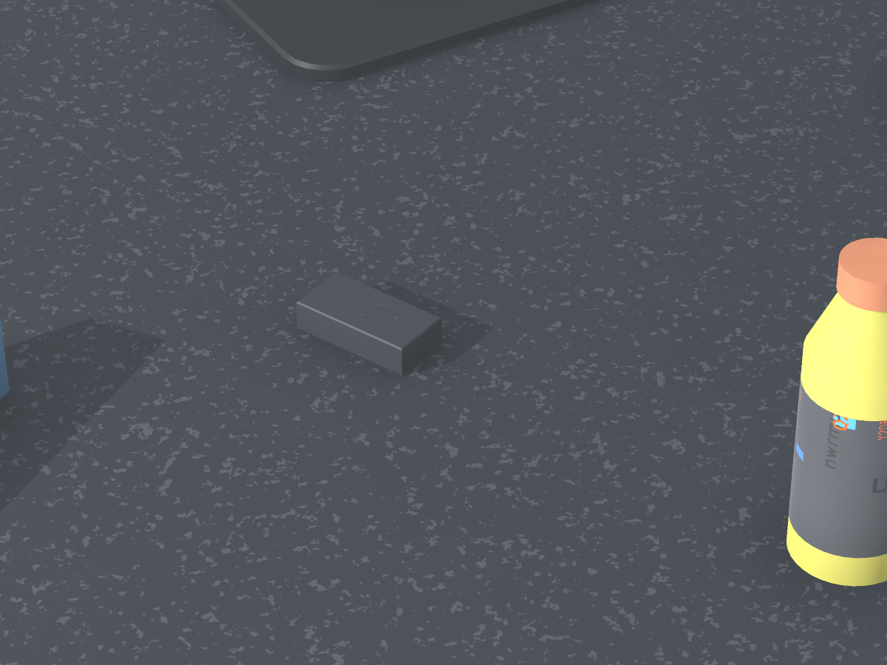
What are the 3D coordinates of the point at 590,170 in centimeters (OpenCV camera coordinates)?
(7.2, -7.9, 136.3)

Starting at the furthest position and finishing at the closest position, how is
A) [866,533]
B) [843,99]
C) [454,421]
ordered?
[843,99], [454,421], [866,533]

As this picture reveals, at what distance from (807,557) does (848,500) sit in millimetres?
39

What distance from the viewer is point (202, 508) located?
1161mm

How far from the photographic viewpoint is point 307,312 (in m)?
1.251

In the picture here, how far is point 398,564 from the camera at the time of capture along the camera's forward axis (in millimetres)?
1132

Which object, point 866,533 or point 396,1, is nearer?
point 866,533

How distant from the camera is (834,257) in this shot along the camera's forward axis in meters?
1.303

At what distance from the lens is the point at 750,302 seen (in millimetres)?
1275

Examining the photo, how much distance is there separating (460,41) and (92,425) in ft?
1.159

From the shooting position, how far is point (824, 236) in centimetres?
131.6

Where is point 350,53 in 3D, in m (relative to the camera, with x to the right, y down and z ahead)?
(-0.048, -0.143, 1.434)

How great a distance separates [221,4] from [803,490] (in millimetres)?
517

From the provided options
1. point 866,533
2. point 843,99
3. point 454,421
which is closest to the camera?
point 866,533

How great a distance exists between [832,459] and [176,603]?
0.266m

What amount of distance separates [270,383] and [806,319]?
244 millimetres

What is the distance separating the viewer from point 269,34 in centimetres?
145.0

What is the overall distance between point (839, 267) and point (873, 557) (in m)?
0.129

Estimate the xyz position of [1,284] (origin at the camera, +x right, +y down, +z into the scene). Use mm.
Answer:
(-204, -22, 1290)

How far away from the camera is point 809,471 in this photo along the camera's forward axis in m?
1.099

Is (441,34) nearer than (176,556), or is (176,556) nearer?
(176,556)

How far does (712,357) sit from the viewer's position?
1.242 meters

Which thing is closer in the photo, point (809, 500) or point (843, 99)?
point (809, 500)
